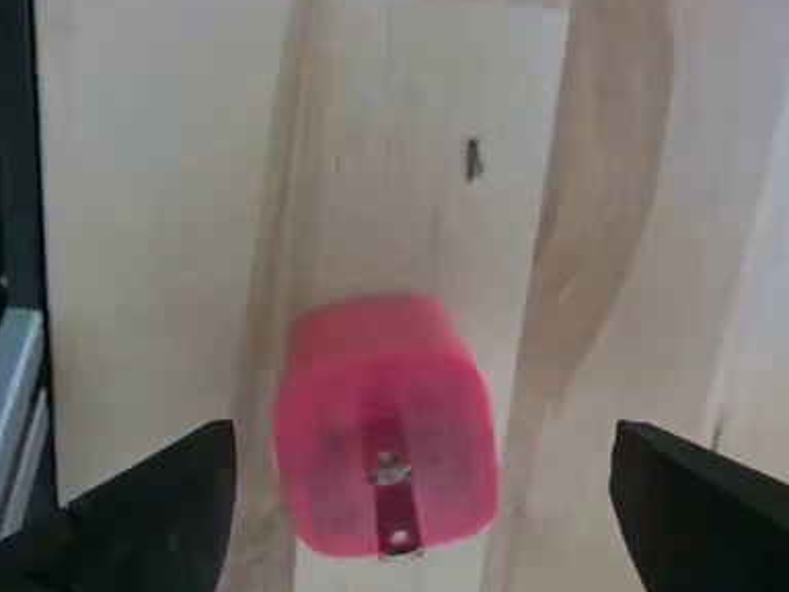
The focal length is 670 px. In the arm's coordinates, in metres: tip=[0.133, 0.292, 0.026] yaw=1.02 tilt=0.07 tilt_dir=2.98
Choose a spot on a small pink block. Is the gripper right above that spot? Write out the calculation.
Small pink block: at (387, 453)
Going straight down, the gripper lands at: (437, 457)
Gap right in the picture ≈ -0.008 m
Gap up in the picture ≈ 0.005 m
Picture right, in the arm's axes = (cos(yaw), sin(yaw)) = (cos(1.02), sin(1.02)) = (0.523, 0.852)
Picture up, in the arm's axes = (-sin(yaw), cos(yaw)) = (-0.852, 0.523)
Move = gap right × picture right + gap up × picture up = -0.008 × (0.523, 0.852) + 0.005 × (-0.852, 0.523) = (-0.008, -0.004) m
Goal = tip + move = (0.133, 0.292) + (-0.008, -0.004) = (0.125, 0.288) m
Length of the move = √((-0.008)² + (-0.004)²) = 0.009 m
Lined up (within 0.02 m)? 0.009 < 0.02, so yes
